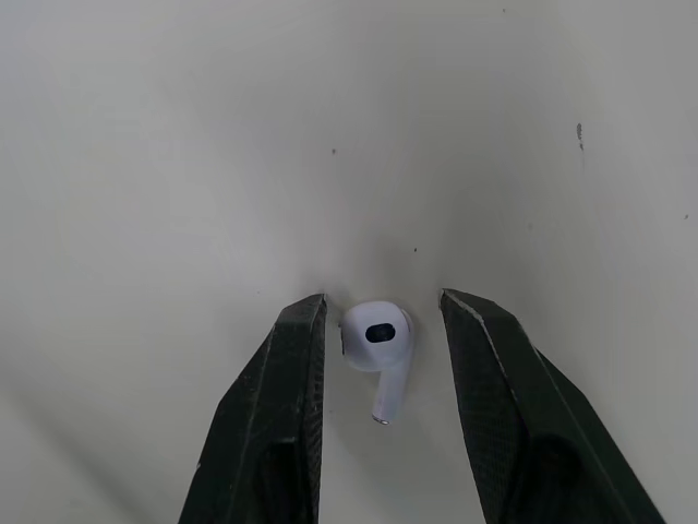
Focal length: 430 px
From the lens, point (331, 87) is about 0.092 m away.
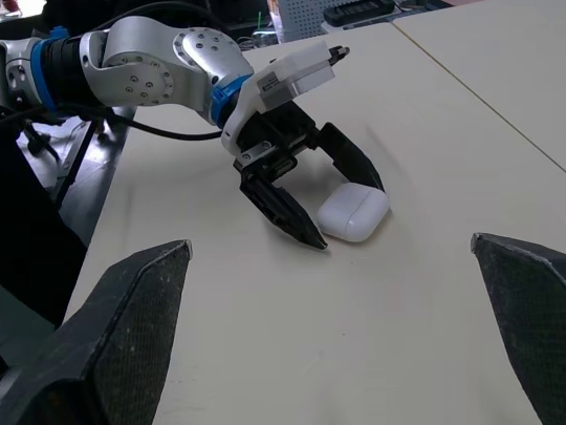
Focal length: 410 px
From the lens, point (143, 57) is about 0.320 m away.
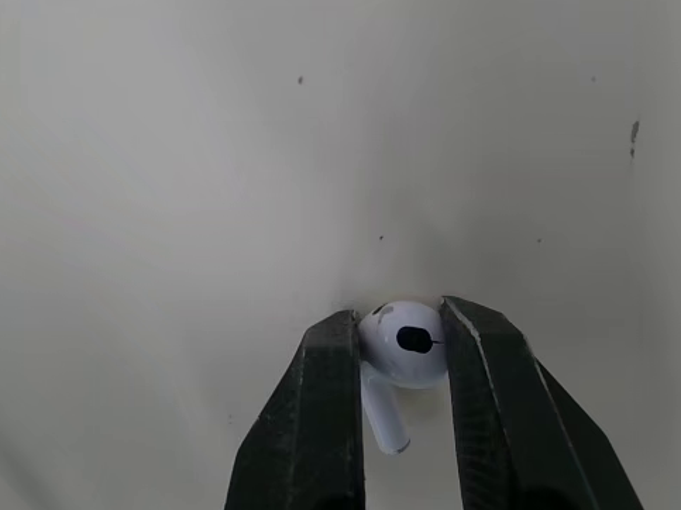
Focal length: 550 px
From the lens, the white earbud @ (402, 357) is about 0.091 m away.
